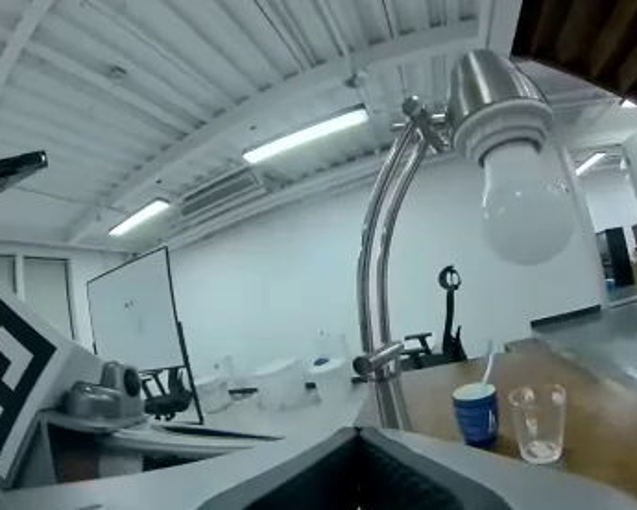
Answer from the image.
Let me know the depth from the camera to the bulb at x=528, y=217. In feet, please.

0.4 ft

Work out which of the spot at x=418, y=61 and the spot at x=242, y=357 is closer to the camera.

The spot at x=418, y=61

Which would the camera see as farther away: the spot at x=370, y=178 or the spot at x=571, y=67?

The spot at x=370, y=178

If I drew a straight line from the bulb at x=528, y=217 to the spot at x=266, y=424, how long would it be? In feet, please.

10.1 ft

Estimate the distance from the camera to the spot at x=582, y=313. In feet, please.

6.9 ft

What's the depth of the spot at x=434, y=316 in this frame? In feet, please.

8.9 ft

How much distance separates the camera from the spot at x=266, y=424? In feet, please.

8.4 ft

